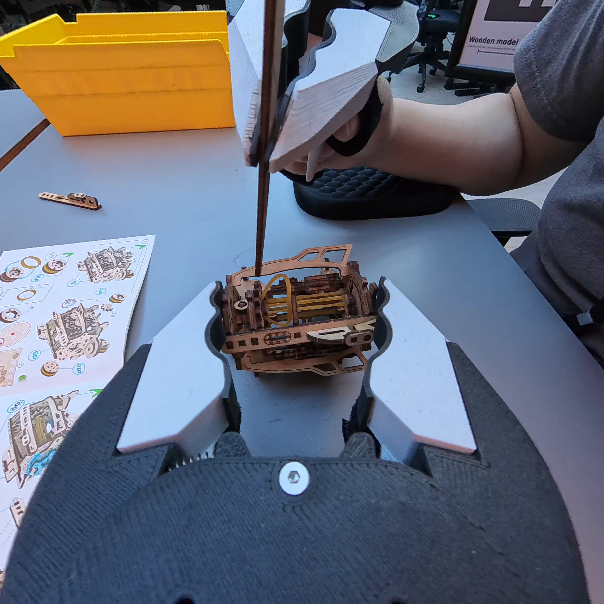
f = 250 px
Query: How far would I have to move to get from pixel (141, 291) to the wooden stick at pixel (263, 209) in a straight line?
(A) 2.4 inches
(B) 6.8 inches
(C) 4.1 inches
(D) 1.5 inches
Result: B
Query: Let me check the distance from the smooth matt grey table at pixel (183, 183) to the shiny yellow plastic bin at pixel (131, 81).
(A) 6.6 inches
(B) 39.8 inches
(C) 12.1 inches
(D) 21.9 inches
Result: A
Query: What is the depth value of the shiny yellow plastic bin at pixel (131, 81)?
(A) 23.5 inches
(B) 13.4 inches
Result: B
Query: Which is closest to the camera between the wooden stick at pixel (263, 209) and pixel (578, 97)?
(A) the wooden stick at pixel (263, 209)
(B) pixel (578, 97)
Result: A
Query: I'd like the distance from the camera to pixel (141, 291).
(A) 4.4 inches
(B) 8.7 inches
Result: B
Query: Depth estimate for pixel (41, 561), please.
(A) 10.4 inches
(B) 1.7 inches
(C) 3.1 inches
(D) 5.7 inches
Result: B
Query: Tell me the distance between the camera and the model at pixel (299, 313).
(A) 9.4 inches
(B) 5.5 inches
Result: B
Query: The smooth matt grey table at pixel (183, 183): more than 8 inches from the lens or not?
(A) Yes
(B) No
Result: A
